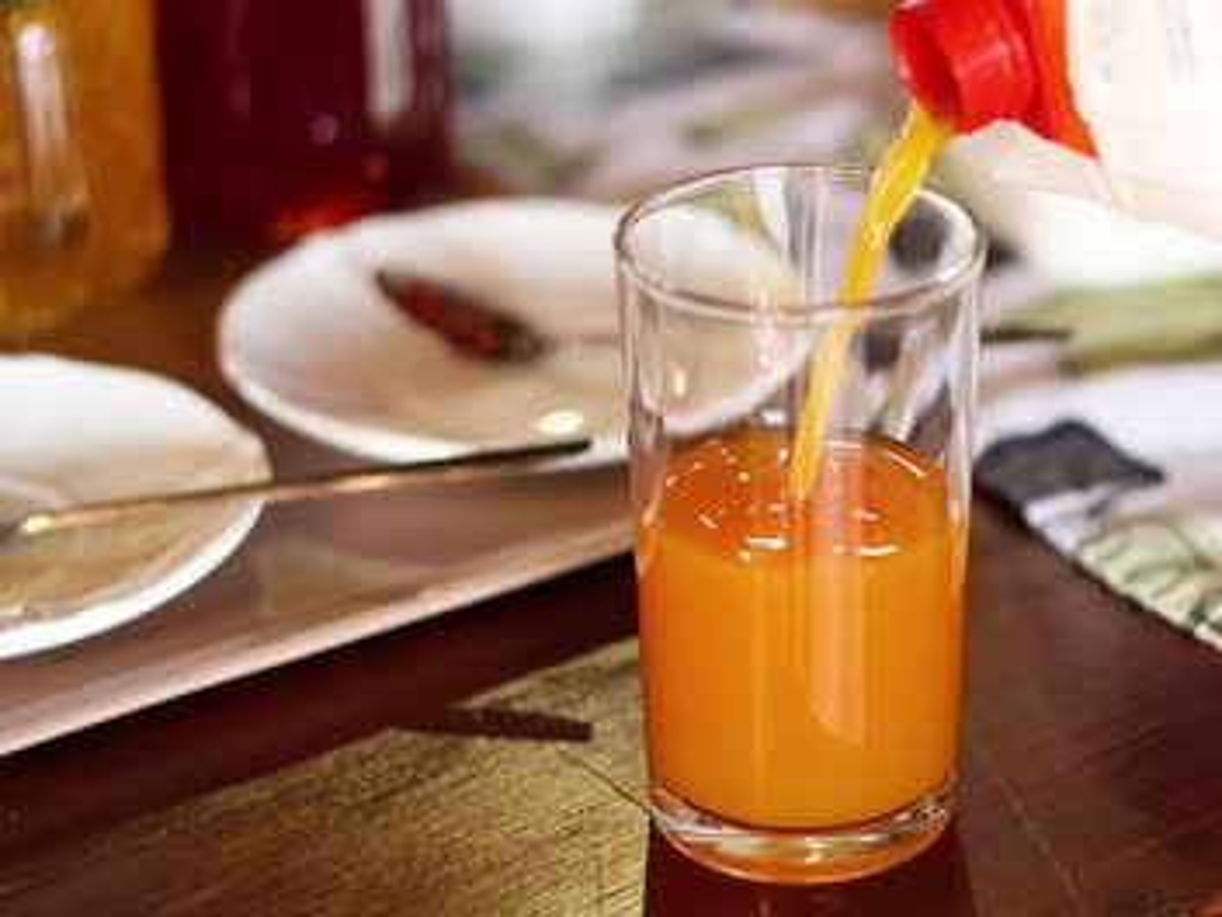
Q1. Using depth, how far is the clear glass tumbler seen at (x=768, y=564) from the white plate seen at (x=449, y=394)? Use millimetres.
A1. about 217 millimetres

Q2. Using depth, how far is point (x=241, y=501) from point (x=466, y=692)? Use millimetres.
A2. about 67 millimetres

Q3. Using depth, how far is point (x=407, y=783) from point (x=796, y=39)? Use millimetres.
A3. about 448 millimetres

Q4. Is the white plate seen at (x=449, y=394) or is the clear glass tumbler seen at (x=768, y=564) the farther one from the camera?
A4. the white plate

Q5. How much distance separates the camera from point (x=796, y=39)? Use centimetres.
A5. about 111.7 centimetres

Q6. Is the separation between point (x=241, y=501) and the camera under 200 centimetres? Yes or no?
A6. yes

